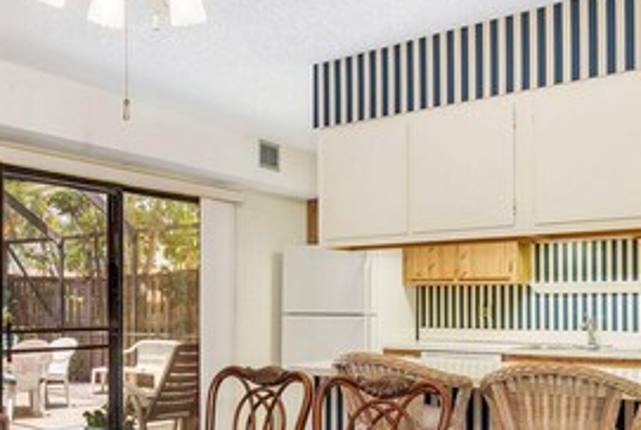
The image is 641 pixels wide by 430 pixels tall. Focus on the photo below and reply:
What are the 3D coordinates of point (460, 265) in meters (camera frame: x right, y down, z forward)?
(1.04, 0.40, 5.60)

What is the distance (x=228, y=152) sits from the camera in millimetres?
5349

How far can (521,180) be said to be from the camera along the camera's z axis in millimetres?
3469

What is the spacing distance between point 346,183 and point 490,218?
0.85m

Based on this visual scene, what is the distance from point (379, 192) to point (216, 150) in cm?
172

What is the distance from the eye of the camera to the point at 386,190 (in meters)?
3.88

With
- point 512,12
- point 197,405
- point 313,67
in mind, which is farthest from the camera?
point 197,405

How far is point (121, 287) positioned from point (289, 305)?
1.52 m

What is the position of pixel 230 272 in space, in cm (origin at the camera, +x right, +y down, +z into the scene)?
(-71, 47, 575)

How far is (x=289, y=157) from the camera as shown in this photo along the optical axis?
604cm

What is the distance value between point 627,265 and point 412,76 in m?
2.33

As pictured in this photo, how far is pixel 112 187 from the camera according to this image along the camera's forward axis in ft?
16.2

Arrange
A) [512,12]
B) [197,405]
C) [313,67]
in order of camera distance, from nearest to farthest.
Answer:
[512,12] → [313,67] → [197,405]

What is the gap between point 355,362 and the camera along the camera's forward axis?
287 centimetres

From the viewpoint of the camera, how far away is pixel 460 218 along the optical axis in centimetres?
361

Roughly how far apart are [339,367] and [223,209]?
3.01 m

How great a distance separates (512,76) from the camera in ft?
11.8

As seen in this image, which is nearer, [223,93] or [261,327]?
[223,93]

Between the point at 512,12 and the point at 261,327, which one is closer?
the point at 512,12

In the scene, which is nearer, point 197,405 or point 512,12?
point 512,12

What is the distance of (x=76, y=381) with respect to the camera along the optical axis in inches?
180

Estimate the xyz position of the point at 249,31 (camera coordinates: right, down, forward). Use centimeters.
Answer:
(-34, -84, 361)

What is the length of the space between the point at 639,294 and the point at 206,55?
130 inches
